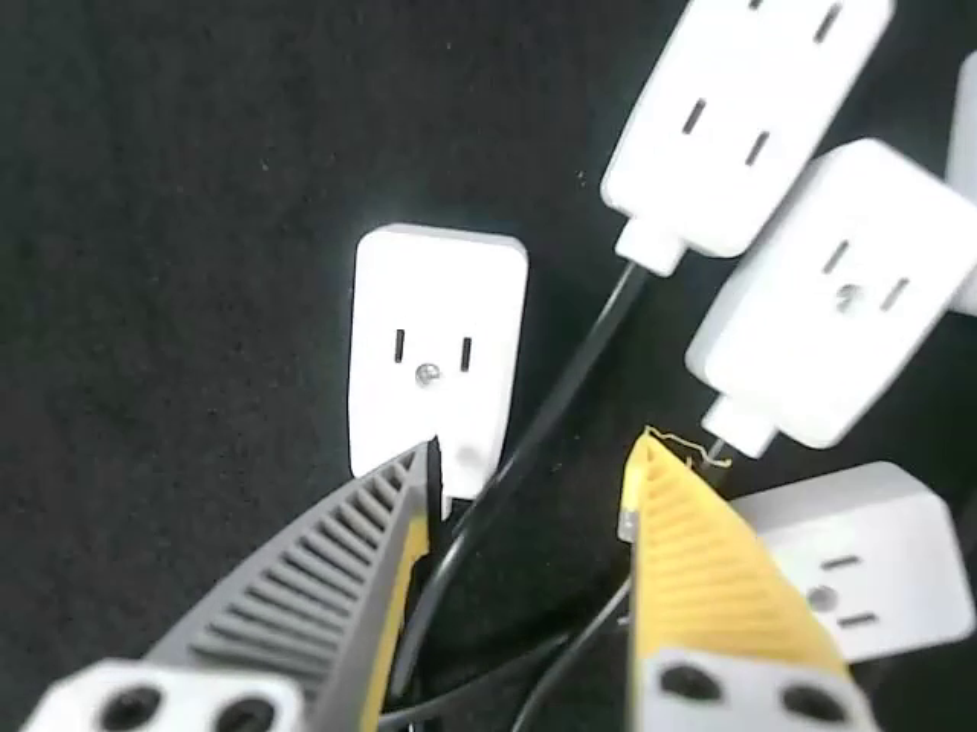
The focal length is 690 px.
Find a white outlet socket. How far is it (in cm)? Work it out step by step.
Location: (438, 293)
Opposite edges: (351, 351), (513, 371)
Span in pixels = √((513 - 351)² + (371 - 351)²) = 163 px
Actual span ≈ 3.4 cm
Depth = focal length · actual span / span in pixels = 690 · 3.4 / 163 = 14.4 cm
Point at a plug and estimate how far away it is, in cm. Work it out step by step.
Location: (860, 263)
Opposite edges: (729, 443), (925, 171)
Span in pixels = √((925 - 729)² + (443 - 171)²) = 335 px
Actual span ≈ 6.2 cm
Depth = focal length · actual span / span in pixels = 690 · 6.2 / 335 = 12.8 cm
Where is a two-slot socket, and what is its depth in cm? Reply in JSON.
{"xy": [748, 160], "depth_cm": 12.9}
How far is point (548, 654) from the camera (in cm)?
16.5
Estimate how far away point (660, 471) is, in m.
0.124
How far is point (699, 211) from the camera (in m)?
0.132
